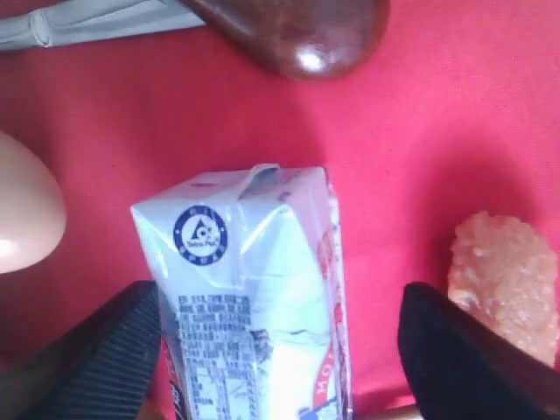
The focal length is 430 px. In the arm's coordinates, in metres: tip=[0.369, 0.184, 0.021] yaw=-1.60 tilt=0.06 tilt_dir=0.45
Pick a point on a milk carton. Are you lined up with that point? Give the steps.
Milk carton: at (241, 244)
Going straight down, the gripper lands at: (283, 314)
Gap right in the image: about -0.011 m
Gap up in the image: about 0.027 m
Image right, in the arm's axes = (cos(yaw), sin(yaw)) = (cos(-1.60), sin(-1.60)) = (-0.029, -1.000)
Image up, in the arm's axes = (-sin(yaw), cos(yaw)) = (1.000, -0.029)
Move = gap right * image right + gap up * image up = -0.011 * (-0.029, -1.000) + 0.027 * (1.000, -0.029) = (0.027, 0.010) m
Target = tip + move = (0.369, 0.184) + (0.027, 0.010) = (0.396, 0.194) m
Length of the move = sqrt(0.027^2 + 0.010^2) = 0.029 m
Lined up (within 0.02 m)? 0.029 >= 0.02, so no
